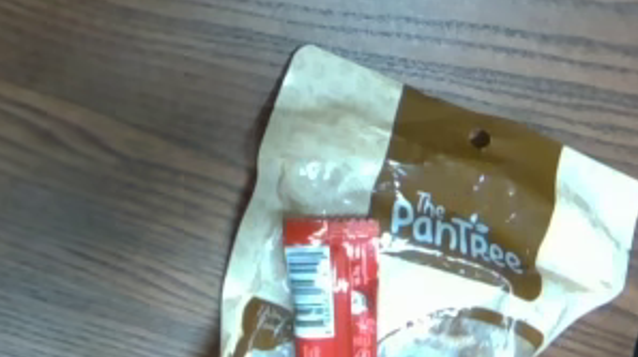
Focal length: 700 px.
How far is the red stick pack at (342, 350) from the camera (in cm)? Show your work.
True span ≈ 2.8 cm
Endpoints: (296, 350), (375, 350)
Span in pixels = 375 − 296 = 79 px
Depth = focal length × true span / span in pixels = 700 × 2.8 / 79 = 24.8 cm
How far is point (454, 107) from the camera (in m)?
0.269
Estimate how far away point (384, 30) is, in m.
0.263
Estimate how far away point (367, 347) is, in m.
0.245
